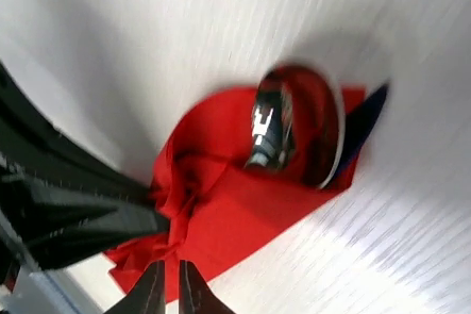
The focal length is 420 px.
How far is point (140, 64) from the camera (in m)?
0.209
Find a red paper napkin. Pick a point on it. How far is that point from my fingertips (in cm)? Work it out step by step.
Where the fingertips would meet: pixel (171, 265), depth ~ 14.9 cm
Red paper napkin: pixel (226, 209), depth ~ 20.4 cm
Ahead = object depth - fingertip depth = 20.4 - 14.9 = 5.5 cm
Right of the fingertips ~ 2.7 cm
Down from the fingertips ~ -2.1 cm
Total distance = sqrt(ahead**2 + right**2 + down**2) = sqrt(5.5**2 + 2.7**2 + (-2.1)**2) = 6.5 cm
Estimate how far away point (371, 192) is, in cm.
14.7
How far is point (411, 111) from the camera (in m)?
0.124
